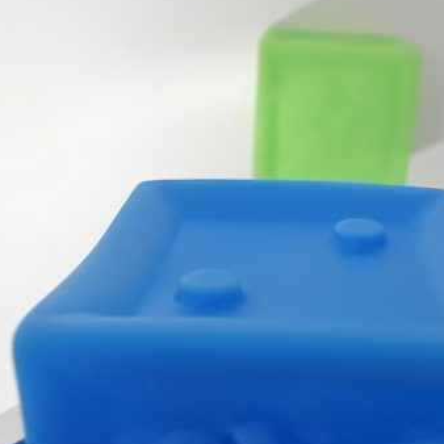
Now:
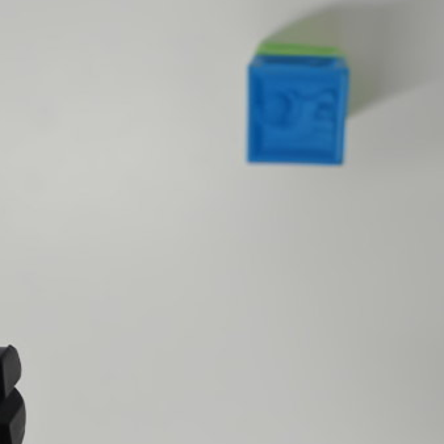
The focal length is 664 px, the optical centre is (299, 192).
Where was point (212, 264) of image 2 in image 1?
hidden
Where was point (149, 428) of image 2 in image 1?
out of view
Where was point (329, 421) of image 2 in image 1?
out of view
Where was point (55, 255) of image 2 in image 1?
out of view
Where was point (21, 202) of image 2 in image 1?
out of view
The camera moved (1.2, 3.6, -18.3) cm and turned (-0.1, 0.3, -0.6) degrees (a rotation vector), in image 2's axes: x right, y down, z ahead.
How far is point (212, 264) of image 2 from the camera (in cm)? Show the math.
Match in image 1: hidden, so can't triangulate
Estimated depth ~ 49.2 cm
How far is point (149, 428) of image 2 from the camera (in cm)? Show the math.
Match in image 1: out of view, so can't triangulate
Estimated depth ~ 53.4 cm
